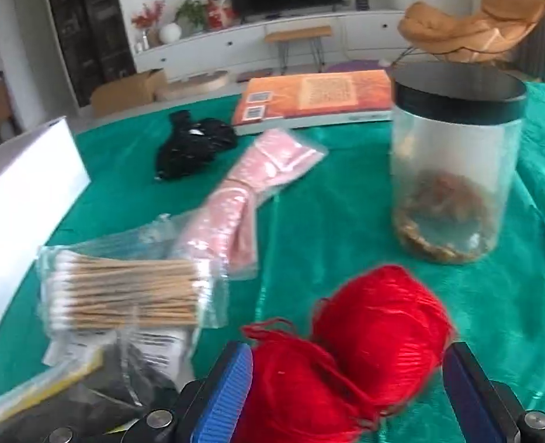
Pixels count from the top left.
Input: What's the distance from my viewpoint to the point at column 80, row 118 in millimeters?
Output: The range from the camera to the point at column 80, row 118 is 3062 mm.
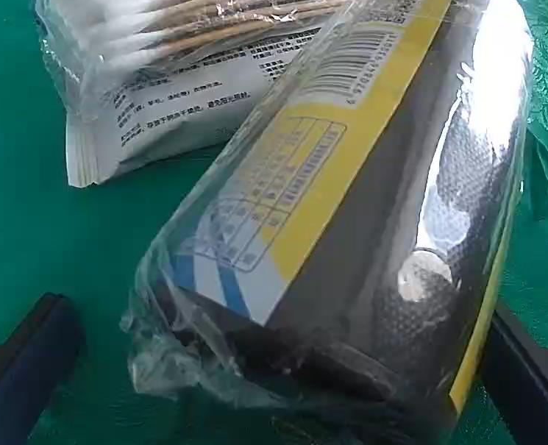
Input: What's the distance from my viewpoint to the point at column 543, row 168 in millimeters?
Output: The range from the camera to the point at column 543, row 168 is 141 mm.
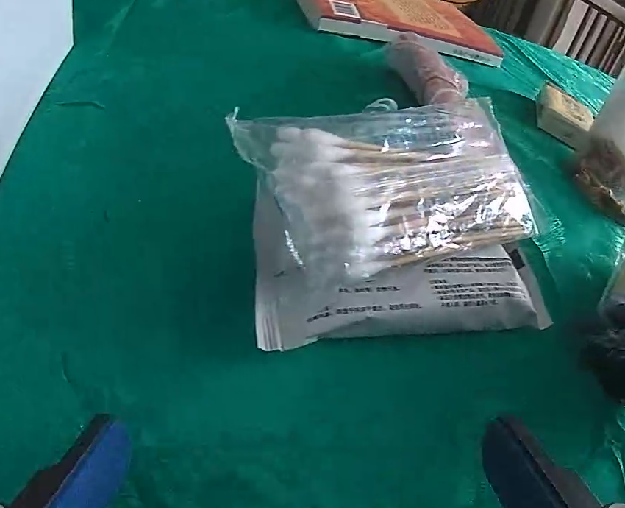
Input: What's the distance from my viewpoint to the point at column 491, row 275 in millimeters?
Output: The range from the camera to the point at column 491, row 275 is 179 mm.
